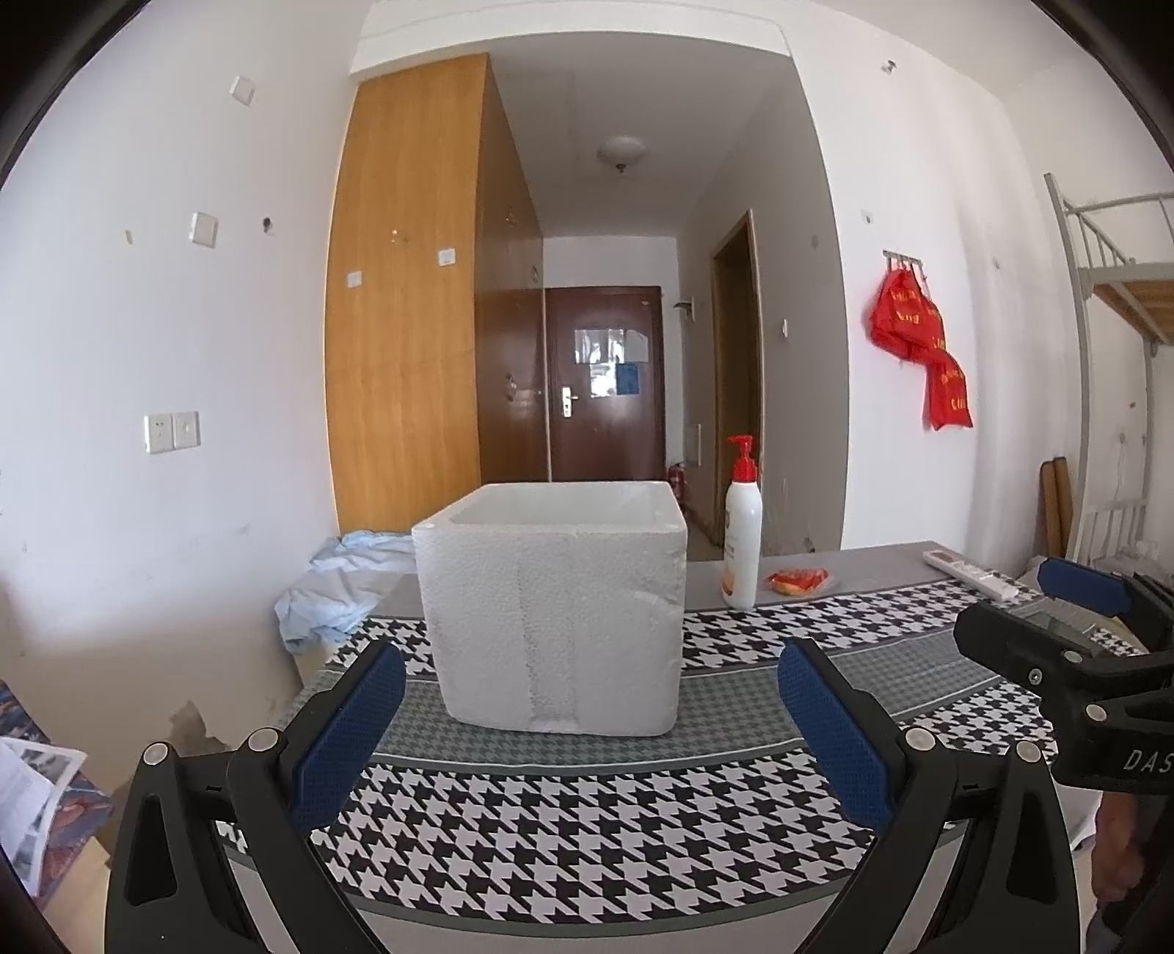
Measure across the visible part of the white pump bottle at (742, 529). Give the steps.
True size ≈ 20.2 cm
Edges: (738, 611), (747, 434)
Apparent size = √((747 − 738)² + (611 − 434)²) = 177 px
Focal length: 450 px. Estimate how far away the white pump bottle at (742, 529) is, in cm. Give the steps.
Distance from the camera = focal length × true size / apparent size = 450 × 20.2 / 177 = 51.4 cm
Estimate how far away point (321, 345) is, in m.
1.338
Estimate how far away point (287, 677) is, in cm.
109.8
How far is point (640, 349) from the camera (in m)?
3.758
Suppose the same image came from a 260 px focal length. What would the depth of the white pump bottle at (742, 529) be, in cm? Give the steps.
Distance from the camera = focal length × true size / apparent size = 260 × 20.2 / 177 = 29.7 cm
